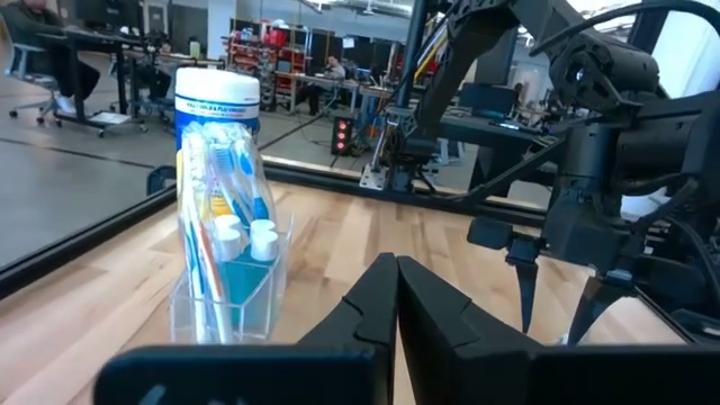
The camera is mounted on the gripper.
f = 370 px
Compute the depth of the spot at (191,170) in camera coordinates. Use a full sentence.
Along the camera's viewing axis, the spot at (191,170) is 210 millimetres out.

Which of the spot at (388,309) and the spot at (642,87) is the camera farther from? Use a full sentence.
From the camera's viewpoint, the farther of the spot at (388,309) and the spot at (642,87) is the spot at (642,87).

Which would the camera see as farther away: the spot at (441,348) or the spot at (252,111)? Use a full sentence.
In this photo, of the spot at (441,348) and the spot at (252,111), the more distant one is the spot at (252,111).

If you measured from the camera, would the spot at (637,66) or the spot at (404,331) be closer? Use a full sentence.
Weighing the spot at (637,66) against the spot at (404,331) for camera distance, the nearer is the spot at (404,331).

